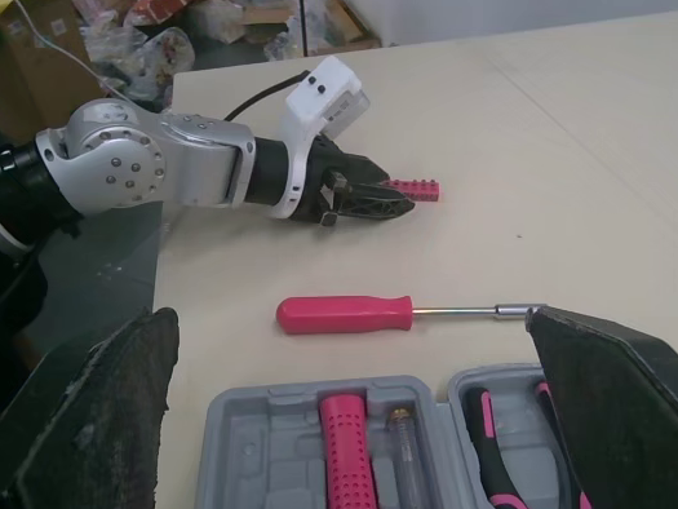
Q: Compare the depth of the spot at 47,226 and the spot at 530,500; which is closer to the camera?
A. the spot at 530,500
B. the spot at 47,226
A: A
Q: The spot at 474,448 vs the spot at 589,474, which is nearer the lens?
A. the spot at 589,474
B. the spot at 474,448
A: A
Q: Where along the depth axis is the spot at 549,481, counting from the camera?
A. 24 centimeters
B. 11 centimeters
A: A
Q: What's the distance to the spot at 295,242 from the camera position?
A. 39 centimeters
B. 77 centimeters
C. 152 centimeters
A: A
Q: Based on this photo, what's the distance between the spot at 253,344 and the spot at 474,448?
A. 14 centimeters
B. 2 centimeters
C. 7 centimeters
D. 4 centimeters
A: A
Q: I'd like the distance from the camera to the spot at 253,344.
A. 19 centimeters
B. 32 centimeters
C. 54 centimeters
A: B
